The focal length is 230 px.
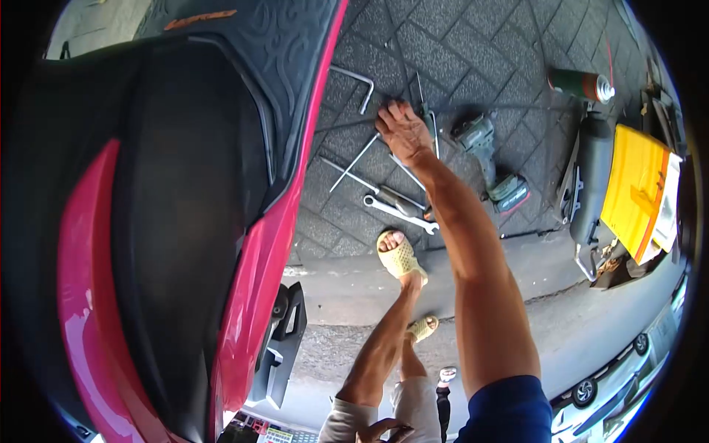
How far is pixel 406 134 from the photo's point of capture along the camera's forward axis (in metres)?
0.416

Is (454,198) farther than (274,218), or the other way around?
(454,198)

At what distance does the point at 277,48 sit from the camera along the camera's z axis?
18.9cm

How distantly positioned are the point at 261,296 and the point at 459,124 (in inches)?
21.02

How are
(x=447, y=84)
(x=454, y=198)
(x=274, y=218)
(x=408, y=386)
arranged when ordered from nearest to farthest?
1. (x=274, y=218)
2. (x=454, y=198)
3. (x=447, y=84)
4. (x=408, y=386)

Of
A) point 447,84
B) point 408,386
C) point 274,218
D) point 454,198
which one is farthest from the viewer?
point 408,386

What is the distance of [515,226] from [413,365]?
0.633 meters

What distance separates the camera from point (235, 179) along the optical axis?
185mm

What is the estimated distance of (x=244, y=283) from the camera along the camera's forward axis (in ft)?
0.649

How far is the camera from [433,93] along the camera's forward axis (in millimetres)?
446

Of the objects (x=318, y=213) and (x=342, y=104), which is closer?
(x=342, y=104)

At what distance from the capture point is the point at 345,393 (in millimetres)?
343

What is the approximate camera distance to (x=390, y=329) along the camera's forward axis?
20.00 inches

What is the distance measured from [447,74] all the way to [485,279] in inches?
17.79

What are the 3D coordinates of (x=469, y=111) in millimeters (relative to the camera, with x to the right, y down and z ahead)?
(291, -247, 450)

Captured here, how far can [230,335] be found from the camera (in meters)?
0.183

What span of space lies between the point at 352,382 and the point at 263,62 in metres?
0.539

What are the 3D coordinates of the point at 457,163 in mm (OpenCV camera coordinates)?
(276, -128, 520)

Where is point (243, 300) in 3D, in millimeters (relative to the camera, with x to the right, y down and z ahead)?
(-102, 85, 195)

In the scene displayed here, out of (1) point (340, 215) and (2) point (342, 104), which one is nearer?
(2) point (342, 104)

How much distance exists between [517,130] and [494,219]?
26.8 cm

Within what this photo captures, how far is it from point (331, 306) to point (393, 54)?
1033mm

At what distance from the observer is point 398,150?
43.5 cm
